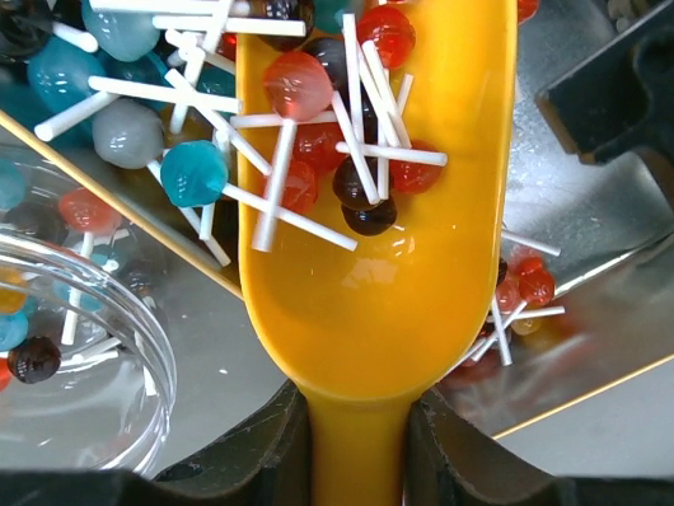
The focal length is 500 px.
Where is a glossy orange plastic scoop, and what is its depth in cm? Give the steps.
Position in the image: (366, 324)
Opposite edges: (243, 287), (486, 311)
Size in pixels = sqrt((486 - 243)^2 + (311 - 287)^2) = 244 px
Actual size ≈ 5.8 cm
Distance from the camera = focal length * actual size / size in pixels = 500 * 5.8 / 244 = 11.9 cm
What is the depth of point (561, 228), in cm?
21.1
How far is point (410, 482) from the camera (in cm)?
12.1
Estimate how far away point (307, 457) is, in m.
0.109
